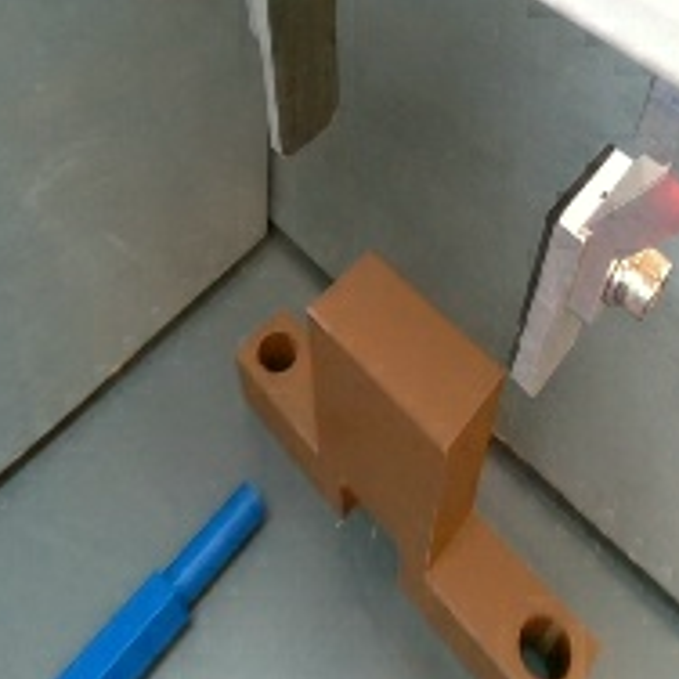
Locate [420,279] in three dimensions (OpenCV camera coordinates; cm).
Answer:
(4.3, -2.3, 29.3)

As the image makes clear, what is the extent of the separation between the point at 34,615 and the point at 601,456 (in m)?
0.25

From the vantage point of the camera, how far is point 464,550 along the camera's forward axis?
221 mm

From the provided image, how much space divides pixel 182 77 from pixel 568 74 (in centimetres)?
18.4

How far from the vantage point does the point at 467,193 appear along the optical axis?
27.8 centimetres

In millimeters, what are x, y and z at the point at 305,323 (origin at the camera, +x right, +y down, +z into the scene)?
(-19, -7, 320)

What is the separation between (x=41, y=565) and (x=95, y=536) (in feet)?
0.08

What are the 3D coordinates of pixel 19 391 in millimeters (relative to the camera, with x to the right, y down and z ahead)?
(-150, 19, 274)

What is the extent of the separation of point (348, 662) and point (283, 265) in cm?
17.6

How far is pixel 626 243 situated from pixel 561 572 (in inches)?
7.05

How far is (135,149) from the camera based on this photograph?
10.85 inches

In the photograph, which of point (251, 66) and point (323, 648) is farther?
point (251, 66)

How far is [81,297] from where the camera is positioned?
0.28 meters

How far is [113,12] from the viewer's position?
252 mm

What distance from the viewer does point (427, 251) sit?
0.29 metres

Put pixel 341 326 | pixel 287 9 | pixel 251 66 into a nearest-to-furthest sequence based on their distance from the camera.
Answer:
pixel 287 9 → pixel 341 326 → pixel 251 66

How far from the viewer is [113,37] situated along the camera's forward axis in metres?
0.25

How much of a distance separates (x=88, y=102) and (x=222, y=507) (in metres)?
0.15

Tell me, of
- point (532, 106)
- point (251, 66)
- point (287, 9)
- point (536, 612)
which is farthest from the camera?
point (251, 66)

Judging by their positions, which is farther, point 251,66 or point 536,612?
point 251,66

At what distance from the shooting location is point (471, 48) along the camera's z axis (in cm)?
27.4

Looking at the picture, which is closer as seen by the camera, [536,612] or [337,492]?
[536,612]

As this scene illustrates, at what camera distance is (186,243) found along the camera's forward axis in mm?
314
